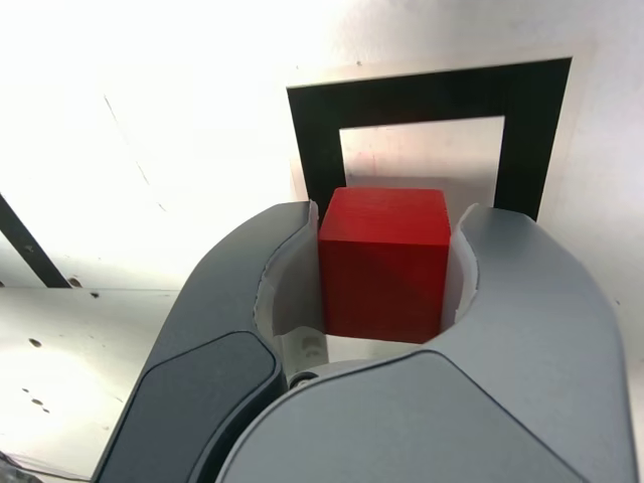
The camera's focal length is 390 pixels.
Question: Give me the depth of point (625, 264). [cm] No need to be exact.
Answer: About 17cm.

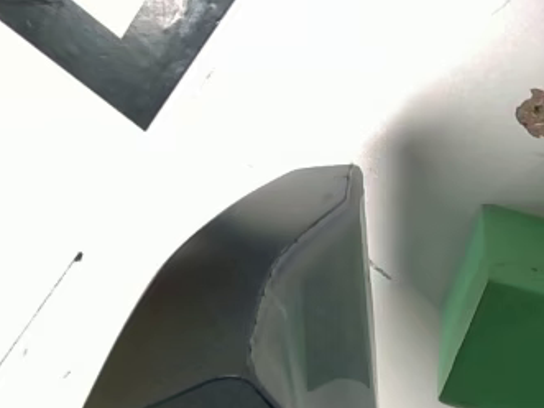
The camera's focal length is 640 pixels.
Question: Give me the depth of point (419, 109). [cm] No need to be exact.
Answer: About 17cm.

